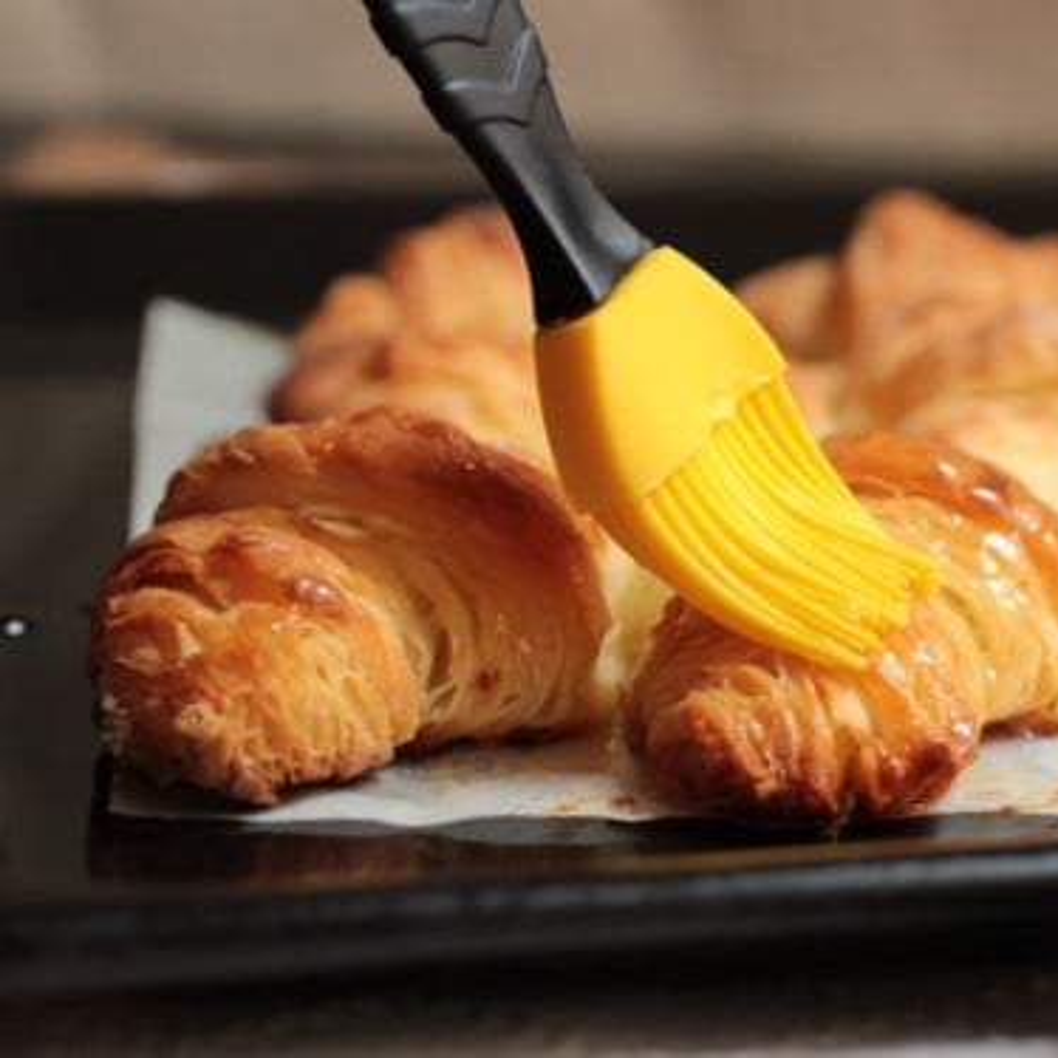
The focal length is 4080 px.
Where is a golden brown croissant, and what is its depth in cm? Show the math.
Pixel: (346, 609)
Opposite edges: (91, 654), (595, 558)
Apparent size = √((595 − 91)² + (654 − 558)²) = 513 px
Actual size ≈ 9.7 cm
Distance = focal length × actual size / apparent size = 4080 × 9.7 / 513 = 77.1 cm
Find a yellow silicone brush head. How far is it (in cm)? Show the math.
Pixel: (717, 468)
Opposite edges: (589, 315), (872, 654)
Apparent size = √((872 − 589)² + (654 − 315)²) = 442 px
Actual size ≈ 8.1 cm
Distance = focal length × actual size / apparent size = 4080 × 8.1 / 442 = 74.8 cm
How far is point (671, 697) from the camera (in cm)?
74.9
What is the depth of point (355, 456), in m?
0.781
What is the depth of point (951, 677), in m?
0.756
